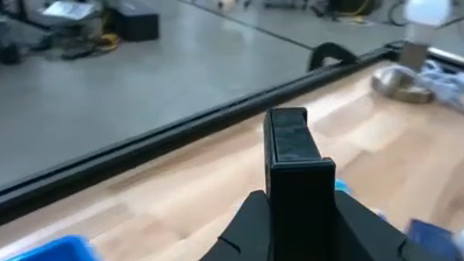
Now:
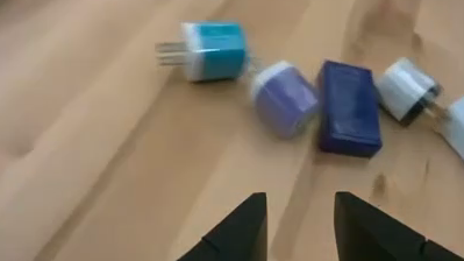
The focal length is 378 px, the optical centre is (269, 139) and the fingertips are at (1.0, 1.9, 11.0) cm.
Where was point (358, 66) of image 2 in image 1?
[442, 228]
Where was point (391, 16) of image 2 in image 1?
out of view
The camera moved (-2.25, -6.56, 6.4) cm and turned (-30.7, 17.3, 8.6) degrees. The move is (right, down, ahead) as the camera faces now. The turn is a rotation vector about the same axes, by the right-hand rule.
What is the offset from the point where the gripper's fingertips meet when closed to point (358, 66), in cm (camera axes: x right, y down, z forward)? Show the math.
In image 1: (442, 228)
Lens distortion: small
With the camera's turn undone = (442, 228) rotated by (30.7, -17.3, -8.6) degrees = (314, 3)
Shift in y = 3 - 66 = -63 px
Pixels from centre = 3 - 139 = -136 px
Depth = (focal length * move down - pixels from centre * move ahead) / shift = (378 * (-6.56) - (-136) * 6.4) / (-63) = (-2479.68 - (-870.4)) / (-63) = -1609.28 / (-63) = 25.5 cm
Right of the camera = (x - centre x) * depth / focal length = (358 - 269) * 25.5 / 378 = 6.0 cm
Down from the camera = (y - centre y) * depth / focal length = (66 - 139) * 25.5 / 378 = -4.9 cm
Offset = (right, down, depth) - fingertips = (6.0, -4.9, 25.5) - (1.0, 1.9, 11.0) = (5.0, -6.8, 14.5) cm
If I closed now, would that point be between the fingertips? no
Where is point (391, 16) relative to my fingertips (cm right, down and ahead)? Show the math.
In image 1: out of view, so can't triangulate
Depth ~ 31.8 cm
Right of the camera = (x - centre x) * depth / focal length = (391 - 269) * 31.8 / 378 = 10.3 cm
Down from the camera = (y - centre y) * depth / focal length = (16 - 139) * 31.8 / 378 = -10.3 cm
Offset = (right, down, depth) - fingertips = (10.3, -10.3, 31.8) - (1.0, 1.9, 11.0) = (9.3, -12.2, 20.8) cm
If I closed now, would that point be between the fingertips? no
